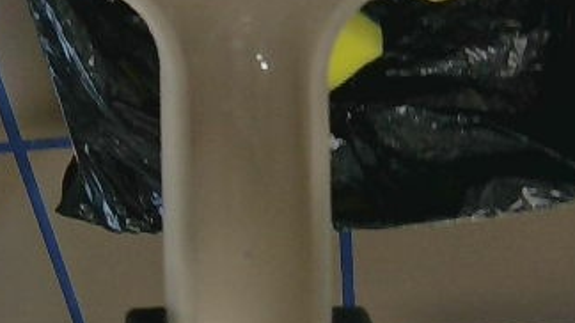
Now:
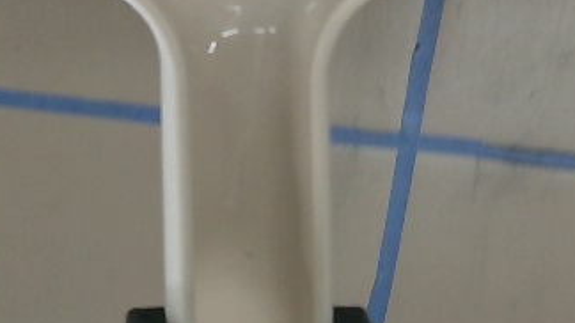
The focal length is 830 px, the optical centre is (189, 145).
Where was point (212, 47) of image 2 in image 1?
moved
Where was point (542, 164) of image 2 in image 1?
out of view
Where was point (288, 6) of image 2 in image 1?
moved
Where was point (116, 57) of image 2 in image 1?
out of view
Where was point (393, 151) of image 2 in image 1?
out of view
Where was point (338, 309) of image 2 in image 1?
on the gripper
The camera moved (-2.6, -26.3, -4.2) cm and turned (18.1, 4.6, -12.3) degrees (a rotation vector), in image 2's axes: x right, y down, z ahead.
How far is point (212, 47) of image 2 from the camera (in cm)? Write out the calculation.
In image 1: it moved, so can't triangulate
Depth by eye ≈ 14.9 cm
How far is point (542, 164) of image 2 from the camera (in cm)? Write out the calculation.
In image 1: out of view, so can't triangulate
Depth by eye ≈ 43.6 cm
